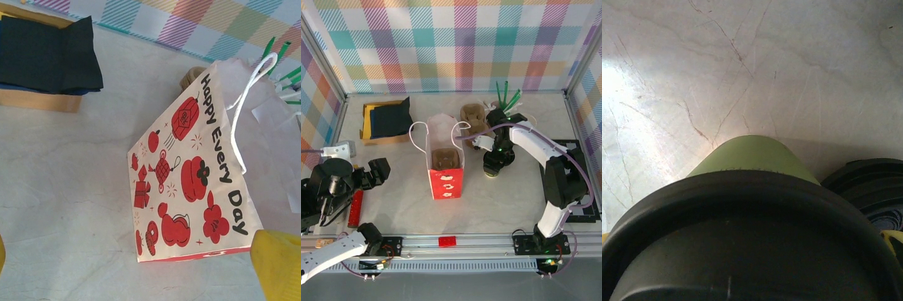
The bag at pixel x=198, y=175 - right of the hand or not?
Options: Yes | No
Yes
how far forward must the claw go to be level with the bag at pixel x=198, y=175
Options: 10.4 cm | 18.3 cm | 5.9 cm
18.3 cm
